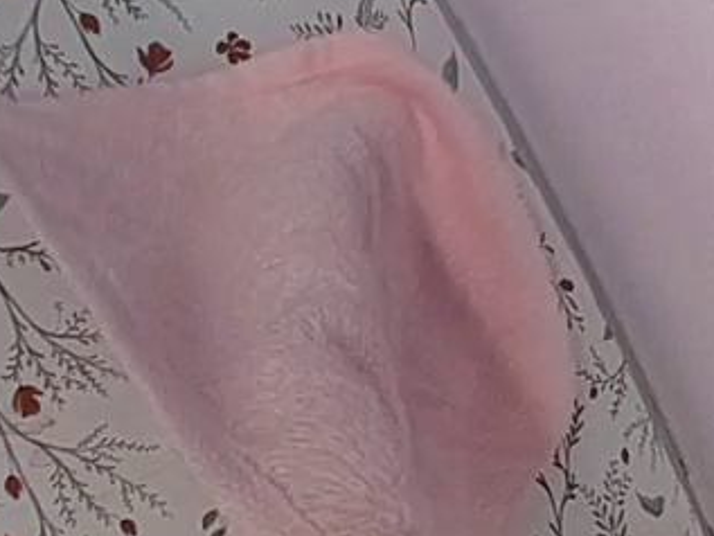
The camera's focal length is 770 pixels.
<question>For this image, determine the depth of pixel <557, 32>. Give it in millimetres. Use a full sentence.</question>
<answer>The camera sees pixel <557, 32> at a depth of 393 millimetres.</answer>
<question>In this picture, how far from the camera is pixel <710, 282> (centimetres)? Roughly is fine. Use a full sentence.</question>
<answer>In this image, the depth of pixel <710, 282> is roughly 39 centimetres.</answer>
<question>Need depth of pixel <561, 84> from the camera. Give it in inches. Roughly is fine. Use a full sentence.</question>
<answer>Pixel <561, 84> has a depth from the camera of 16 inches.</answer>
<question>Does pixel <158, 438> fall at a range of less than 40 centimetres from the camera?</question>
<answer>yes</answer>
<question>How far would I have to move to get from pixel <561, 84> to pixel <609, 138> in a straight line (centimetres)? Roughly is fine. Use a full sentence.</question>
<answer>A string stretched from pixel <561, 84> to pixel <609, 138> would measure 4 centimetres.</answer>
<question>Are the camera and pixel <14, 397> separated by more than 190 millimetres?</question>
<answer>yes</answer>
